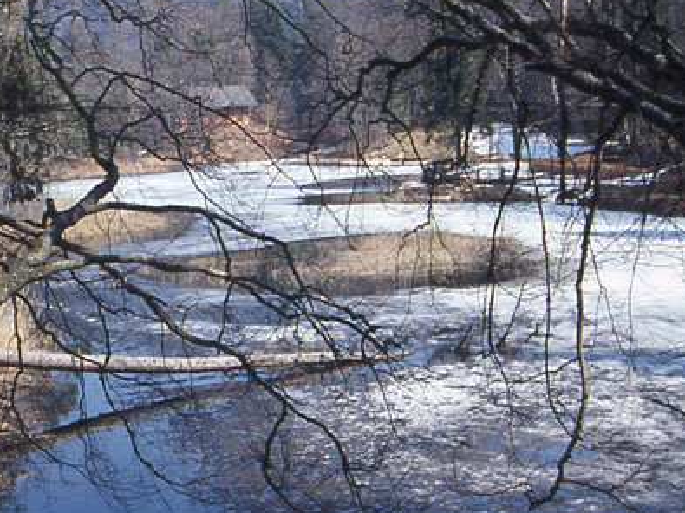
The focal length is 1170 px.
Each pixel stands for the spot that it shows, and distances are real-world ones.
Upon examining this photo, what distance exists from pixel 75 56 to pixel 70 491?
24.2ft

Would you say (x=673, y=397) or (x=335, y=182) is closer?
(x=335, y=182)

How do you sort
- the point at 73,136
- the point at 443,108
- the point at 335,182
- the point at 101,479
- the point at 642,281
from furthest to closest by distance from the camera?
the point at 642,281, the point at 101,479, the point at 73,136, the point at 335,182, the point at 443,108

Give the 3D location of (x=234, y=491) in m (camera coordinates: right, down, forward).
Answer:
(-1.27, 2.77, 13.58)

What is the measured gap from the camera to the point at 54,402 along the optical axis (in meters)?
16.9

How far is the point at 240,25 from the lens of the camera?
8.81 meters

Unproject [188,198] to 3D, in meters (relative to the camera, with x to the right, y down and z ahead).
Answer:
(-4.07, -1.53, 30.64)

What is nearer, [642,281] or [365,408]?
[365,408]

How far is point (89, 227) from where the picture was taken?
22360 mm

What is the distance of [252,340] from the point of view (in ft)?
55.2

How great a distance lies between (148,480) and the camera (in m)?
14.2

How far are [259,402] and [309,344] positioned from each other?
8.26 feet

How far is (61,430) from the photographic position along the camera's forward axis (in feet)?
50.2

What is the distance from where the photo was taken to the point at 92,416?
16.0 meters

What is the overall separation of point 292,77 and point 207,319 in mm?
13356

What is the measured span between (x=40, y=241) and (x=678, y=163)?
3447 millimetres

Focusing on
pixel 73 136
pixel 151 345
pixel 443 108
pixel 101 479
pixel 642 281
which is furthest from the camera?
pixel 642 281

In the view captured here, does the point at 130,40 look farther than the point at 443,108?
Yes

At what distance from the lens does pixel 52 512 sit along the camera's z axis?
13.3m

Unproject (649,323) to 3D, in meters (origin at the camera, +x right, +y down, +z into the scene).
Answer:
(5.04, 1.11, 19.58)

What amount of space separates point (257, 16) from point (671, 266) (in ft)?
54.4

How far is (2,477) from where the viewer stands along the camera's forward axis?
13684mm

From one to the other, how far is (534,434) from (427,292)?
299 inches
